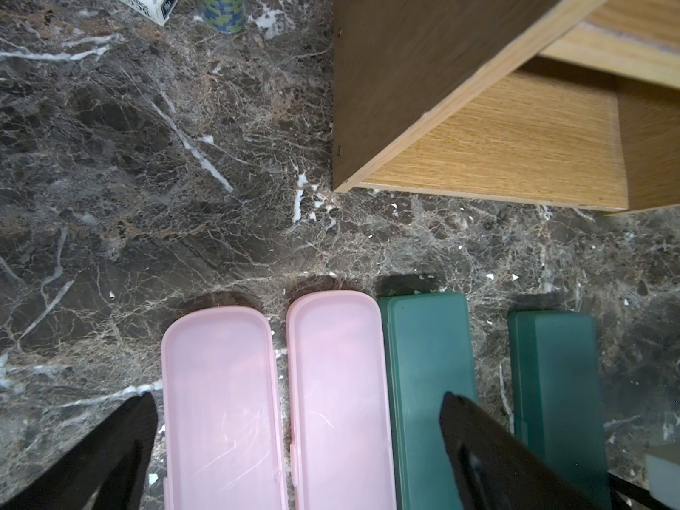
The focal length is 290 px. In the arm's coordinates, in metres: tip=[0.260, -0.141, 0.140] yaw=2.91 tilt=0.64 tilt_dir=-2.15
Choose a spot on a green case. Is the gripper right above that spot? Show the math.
Green case: at (553, 338)
Spot straight below the gripper: (265, 344)
Gap right in the image ≈ 0.248 m
Gap up in the image ≈ -0.005 m, after correcting for the viewing angle (in raw pixels, the point is above the landing spot)
Image right, in the arm's axes = (cos(yaw), sin(yaw)) = (cos(2.91), sin(2.91)) = (-0.973, 0.230)
Image up, in the arm's axes = (-sin(yaw), cos(yaw)) = (-0.230, -0.973)
Move = gap right × image right + gap up × image up = 0.248 × (-0.973, 0.230) + (-0.005) × (-0.230, -0.973) = (-0.240, 0.062) m
New position = tip + move = (0.260, -0.141) + (-0.240, 0.062) = (0.020, -0.079) m
Distance to move = √((-0.240)² + 0.062²) = 0.248 m
Lined up (within 0.02 m)? 0.248 ≥ 0.02, so no
